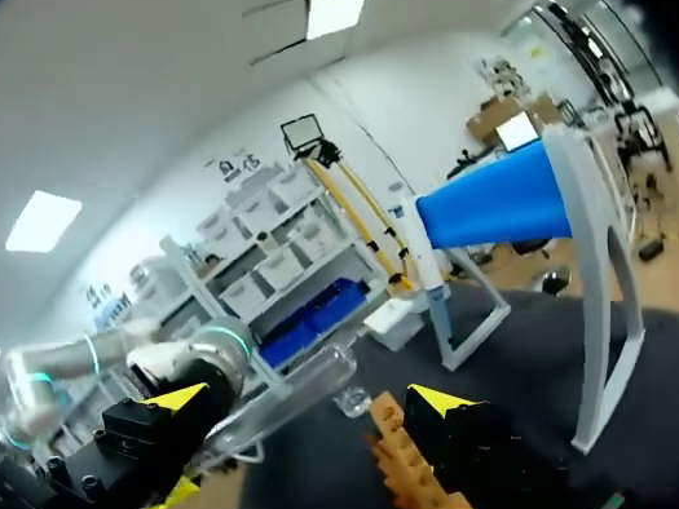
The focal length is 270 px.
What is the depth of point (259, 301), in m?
1.958
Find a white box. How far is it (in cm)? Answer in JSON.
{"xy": [282, 268], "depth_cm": 182.4}
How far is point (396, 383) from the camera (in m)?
0.488
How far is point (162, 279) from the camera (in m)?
1.893
